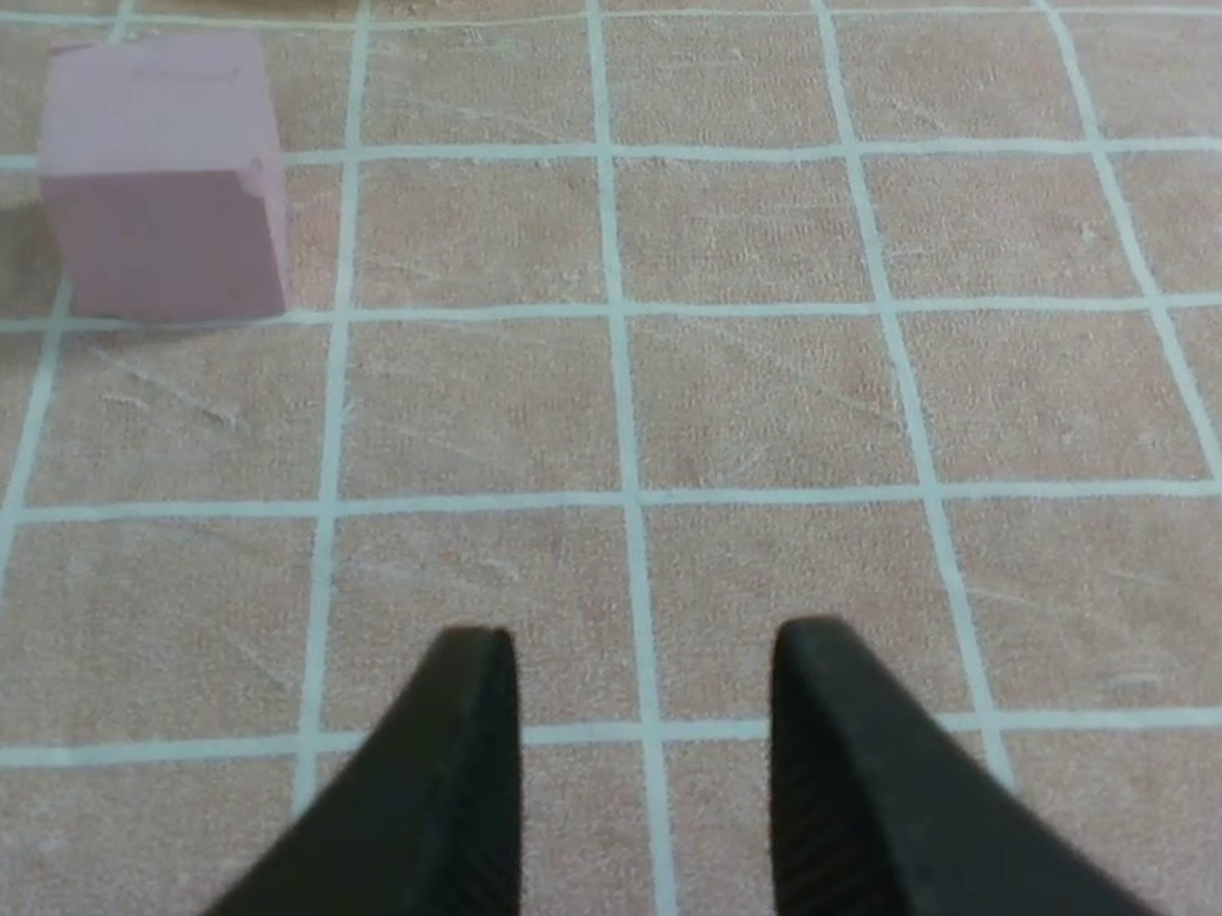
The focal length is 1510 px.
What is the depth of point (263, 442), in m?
0.25
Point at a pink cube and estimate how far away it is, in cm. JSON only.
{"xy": [166, 203], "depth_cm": 24.2}
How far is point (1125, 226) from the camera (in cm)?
28.2
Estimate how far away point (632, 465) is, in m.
0.24
